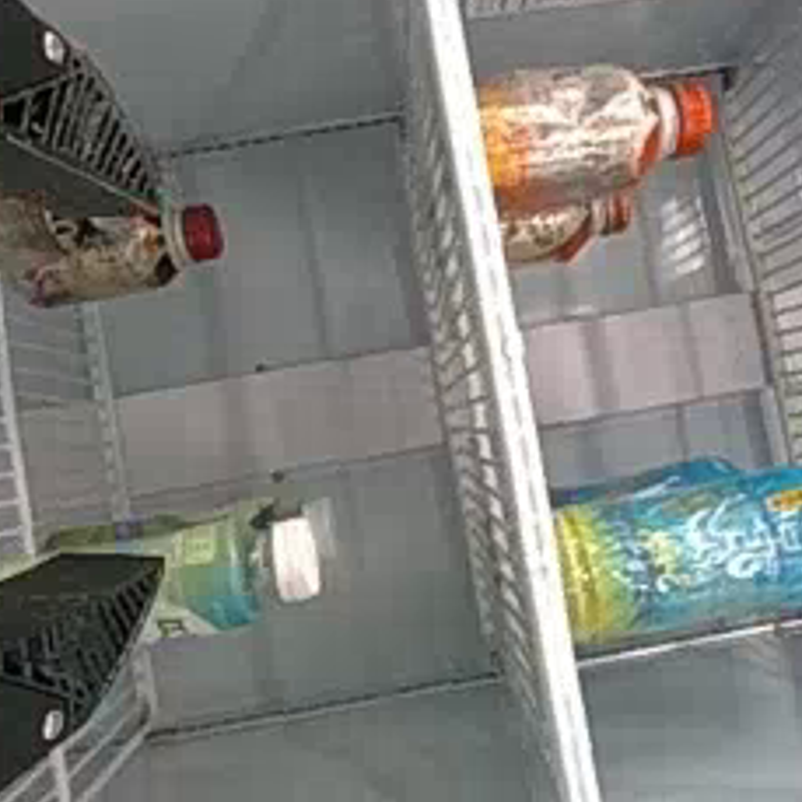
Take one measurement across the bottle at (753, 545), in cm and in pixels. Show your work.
True size: about 6.7 cm
Edge pixels: (742, 473), (765, 615)
Size in the image = sqrt((765 - 742)^2 + (615 - 473)^2) = 144 px
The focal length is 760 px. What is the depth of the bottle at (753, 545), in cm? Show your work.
Distance from the camera = focal length * true size / size in the image = 760 * 6.7 / 144 = 35.4 cm
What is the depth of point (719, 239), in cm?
67.4
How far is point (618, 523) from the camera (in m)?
0.357
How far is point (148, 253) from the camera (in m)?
0.489
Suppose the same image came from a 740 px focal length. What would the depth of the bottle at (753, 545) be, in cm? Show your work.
Distance from the camera = focal length * true size / size in the image = 740 * 6.7 / 144 = 34.4 cm
